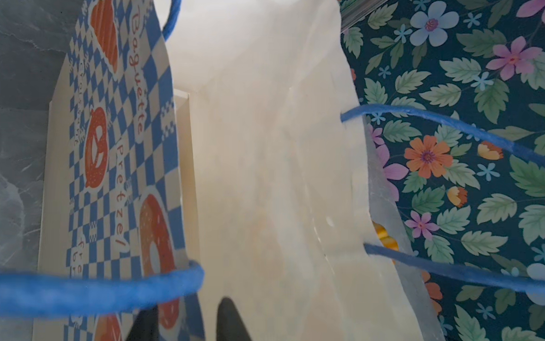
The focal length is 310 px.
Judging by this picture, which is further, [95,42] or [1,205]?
[1,205]

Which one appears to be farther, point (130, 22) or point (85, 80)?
point (85, 80)

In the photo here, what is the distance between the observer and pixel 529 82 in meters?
0.666

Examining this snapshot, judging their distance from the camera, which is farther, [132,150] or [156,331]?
[132,150]

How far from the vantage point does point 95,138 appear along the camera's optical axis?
0.506 feet

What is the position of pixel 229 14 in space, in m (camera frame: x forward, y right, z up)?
(0.242, -0.036, 0.120)

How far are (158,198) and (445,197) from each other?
0.784 metres

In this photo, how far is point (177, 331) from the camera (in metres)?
0.086

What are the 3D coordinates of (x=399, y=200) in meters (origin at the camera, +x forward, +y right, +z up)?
(0.838, 0.283, -0.061)

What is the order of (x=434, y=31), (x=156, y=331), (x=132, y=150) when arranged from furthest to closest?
(x=434, y=31) → (x=132, y=150) → (x=156, y=331)

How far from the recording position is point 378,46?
2.669 feet

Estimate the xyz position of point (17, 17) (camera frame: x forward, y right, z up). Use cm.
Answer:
(29.8, -30.8, 17.5)

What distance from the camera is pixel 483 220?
29.23 inches

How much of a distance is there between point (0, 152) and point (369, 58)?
0.807 metres

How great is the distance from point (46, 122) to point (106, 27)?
0.756 ft

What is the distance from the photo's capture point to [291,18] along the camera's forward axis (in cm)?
23.5

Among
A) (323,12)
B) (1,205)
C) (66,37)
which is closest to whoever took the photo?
(323,12)

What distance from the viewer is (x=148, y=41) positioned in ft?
0.341

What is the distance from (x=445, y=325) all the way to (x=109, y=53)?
87.4cm

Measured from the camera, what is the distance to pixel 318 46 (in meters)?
0.210

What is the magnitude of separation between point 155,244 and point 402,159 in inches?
31.33

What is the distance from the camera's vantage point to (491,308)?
0.752 metres

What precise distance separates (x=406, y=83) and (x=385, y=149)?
14.9 cm
